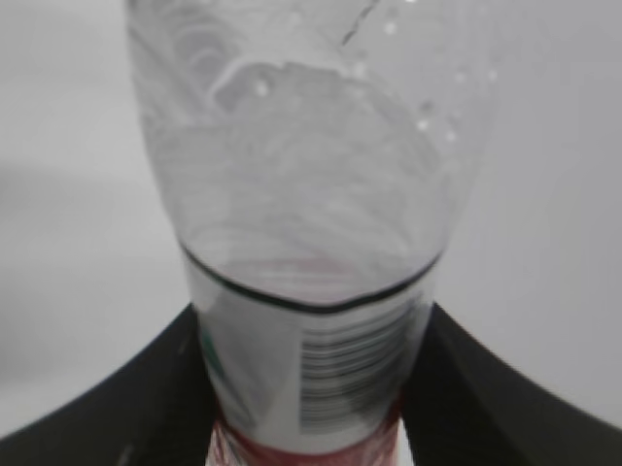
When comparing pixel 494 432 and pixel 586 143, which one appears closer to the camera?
pixel 494 432

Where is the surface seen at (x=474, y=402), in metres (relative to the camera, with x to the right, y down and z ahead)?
(0.024, 0.028, 0.072)

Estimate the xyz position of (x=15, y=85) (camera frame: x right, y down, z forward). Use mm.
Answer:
(-242, -105, 390)

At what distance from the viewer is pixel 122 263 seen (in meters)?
0.312

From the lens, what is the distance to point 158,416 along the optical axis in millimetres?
69

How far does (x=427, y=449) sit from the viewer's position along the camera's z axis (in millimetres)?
90

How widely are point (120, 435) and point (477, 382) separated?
2.10 inches

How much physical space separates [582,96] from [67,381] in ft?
1.248

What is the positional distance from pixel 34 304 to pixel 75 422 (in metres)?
0.231

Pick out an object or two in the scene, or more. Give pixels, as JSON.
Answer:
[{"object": "barcode", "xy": [342, 373]}]

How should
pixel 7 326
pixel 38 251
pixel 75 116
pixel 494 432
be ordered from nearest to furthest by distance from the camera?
pixel 494 432, pixel 7 326, pixel 38 251, pixel 75 116

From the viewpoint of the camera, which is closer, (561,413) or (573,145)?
(561,413)

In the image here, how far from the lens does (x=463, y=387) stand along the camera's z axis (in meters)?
0.076

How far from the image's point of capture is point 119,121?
0.436 metres

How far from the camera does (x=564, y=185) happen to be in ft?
1.167

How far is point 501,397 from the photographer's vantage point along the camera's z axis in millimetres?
72

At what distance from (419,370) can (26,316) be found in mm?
236

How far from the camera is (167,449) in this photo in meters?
0.071
